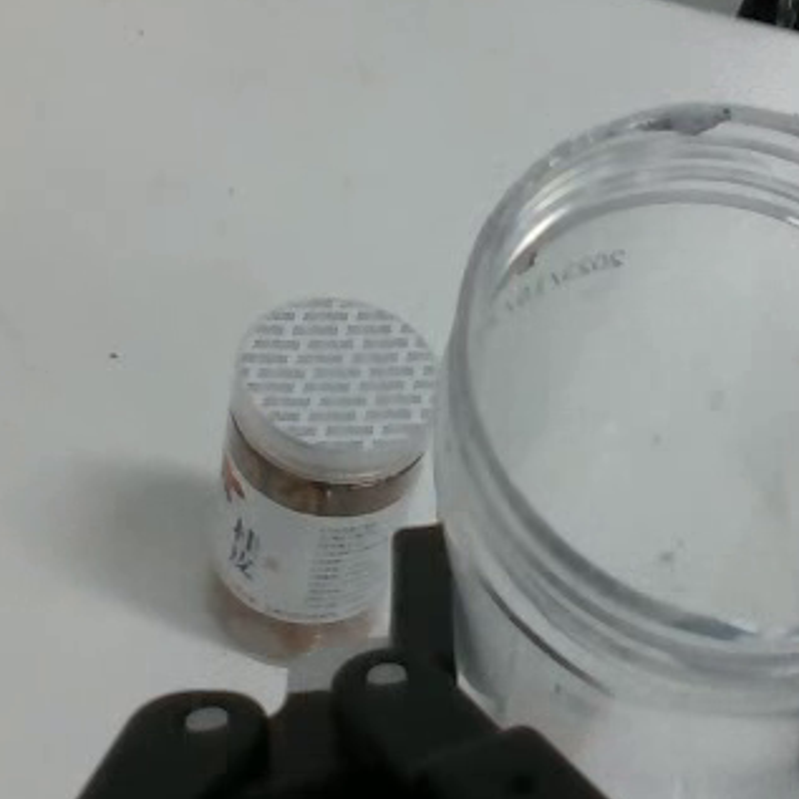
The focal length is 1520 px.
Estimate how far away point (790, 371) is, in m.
0.194
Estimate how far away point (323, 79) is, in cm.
75.0
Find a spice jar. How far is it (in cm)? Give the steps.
Location: (336, 374)
Edges: (223, 466), (408, 492)
Span in pixels = sqrt((408 - 223)^2 + (492 - 466)^2) = 187 px
Real span: about 5.8 cm
Distance = focal length * real span / span in pixels = 1520 * 5.8 / 187 = 47.1 cm
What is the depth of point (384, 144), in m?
0.725
